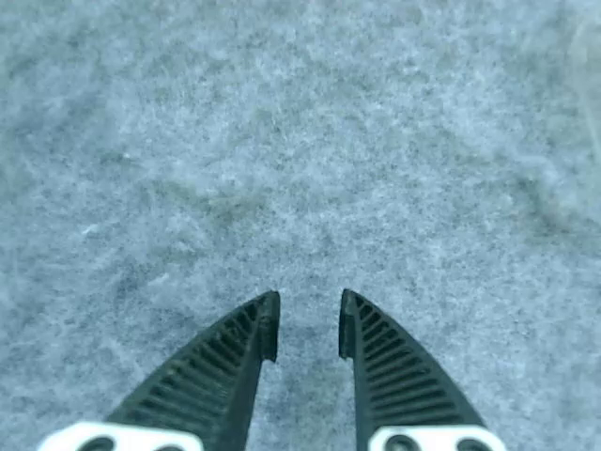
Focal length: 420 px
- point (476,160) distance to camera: 14.0 cm
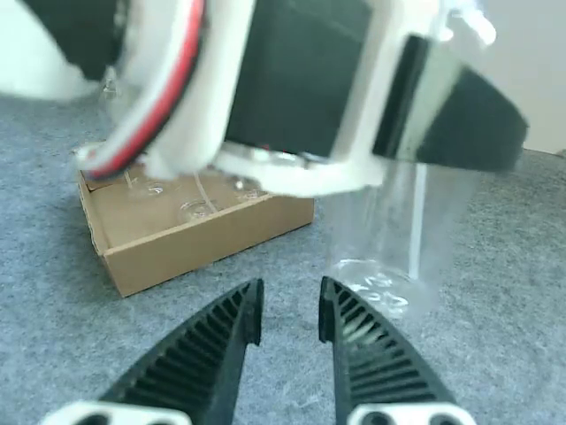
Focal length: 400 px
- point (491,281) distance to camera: 26.8 cm
